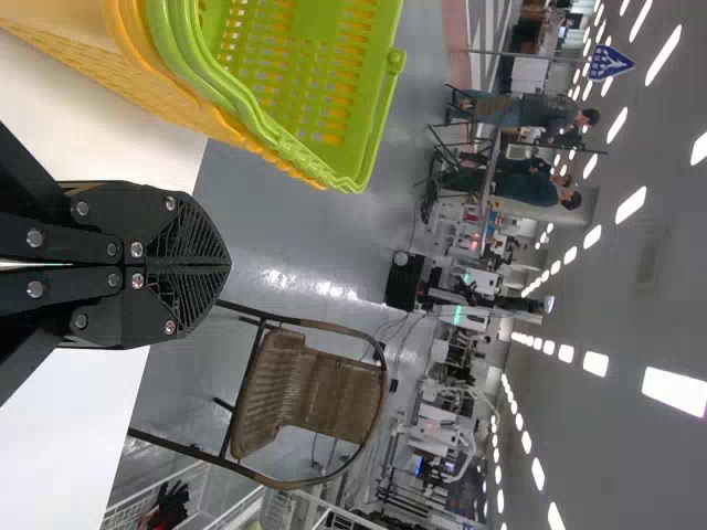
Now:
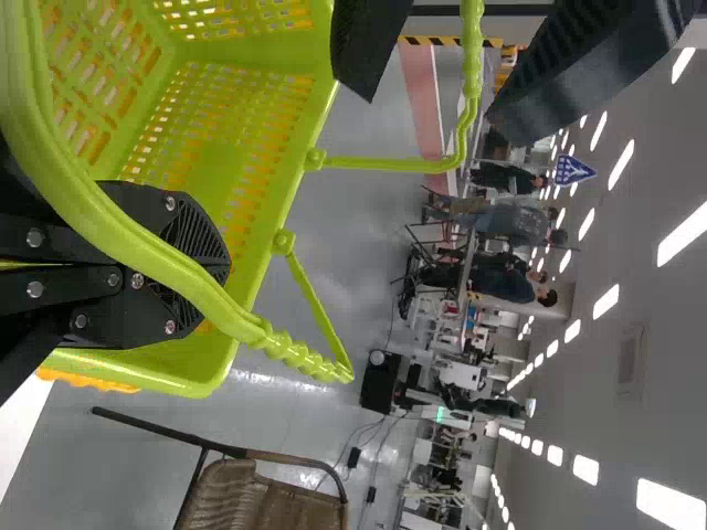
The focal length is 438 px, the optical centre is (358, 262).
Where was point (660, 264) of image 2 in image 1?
[693, 162]
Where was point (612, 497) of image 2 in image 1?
[617, 386]
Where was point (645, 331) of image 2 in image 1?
[669, 232]
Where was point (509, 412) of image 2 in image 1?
[528, 308]
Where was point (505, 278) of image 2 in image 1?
[528, 182]
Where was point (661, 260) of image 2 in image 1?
[694, 158]
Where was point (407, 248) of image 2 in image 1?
[430, 152]
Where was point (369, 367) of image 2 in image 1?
[393, 268]
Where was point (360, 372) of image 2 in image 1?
[385, 273]
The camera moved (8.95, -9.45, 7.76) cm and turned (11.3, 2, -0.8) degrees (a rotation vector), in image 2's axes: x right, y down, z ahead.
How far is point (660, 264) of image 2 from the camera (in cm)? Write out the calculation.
Same point in image 1: (693, 162)
Lens distortion: small
Corrected for the turn = (693, 162) rotated by (-11.3, -2, 0.8) degrees = (663, 256)
Disparity in y = 256 - 264 = -8 px, too small to triangulate
Depth by eye ≈ 448.0 cm
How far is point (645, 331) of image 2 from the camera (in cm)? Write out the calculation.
Same point in image 1: (669, 232)
Lens distortion: small
Corrected for the turn = (669, 232) rotated by (-11.3, -2, 0.8) degrees = (648, 323)
Disparity in y = 323 - 331 = -8 px, too small to triangulate
Depth by eye ≈ 453.0 cm
